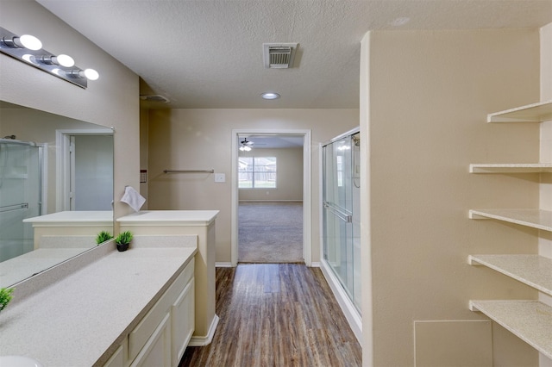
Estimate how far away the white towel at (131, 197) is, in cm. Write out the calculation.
Edges: (124, 189), (144, 203)
Real span ≈ 18.9 cm
Span in the image = √((144 − 124)² + (203 − 189)²) = 24 px
Focal length ≈ 240 px
Depth = focal length × real span / span in the image = 240 × 18.9 / 24 = 189.0 cm
